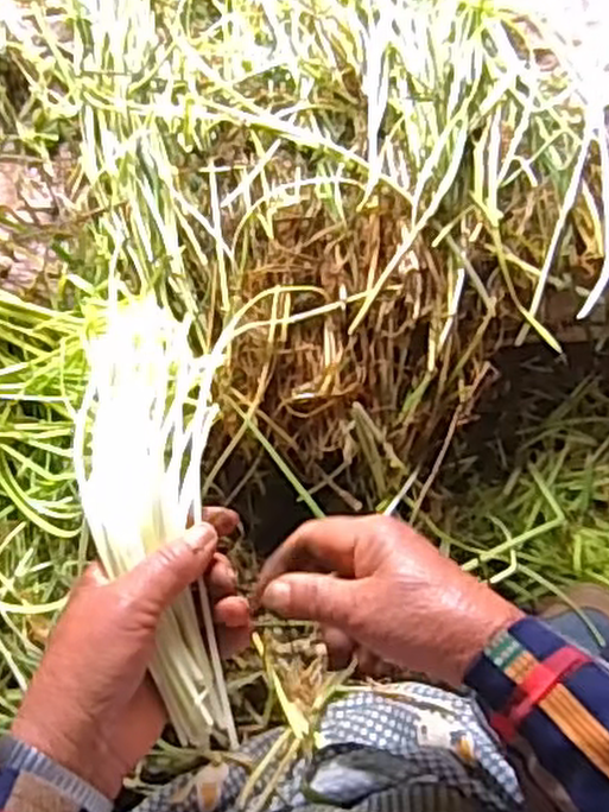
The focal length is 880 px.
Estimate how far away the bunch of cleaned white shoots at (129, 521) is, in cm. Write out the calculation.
Endpoints: (168, 311), (182, 745)
Actual size ≈ 24.5 cm
Size in the image = √((182 − 168)² + (745 − 311)²) = 434 px
Distance from the camera = focal length × actual size ÷ size in the image = 880 × 24.5 ÷ 434 = 49.7 cm
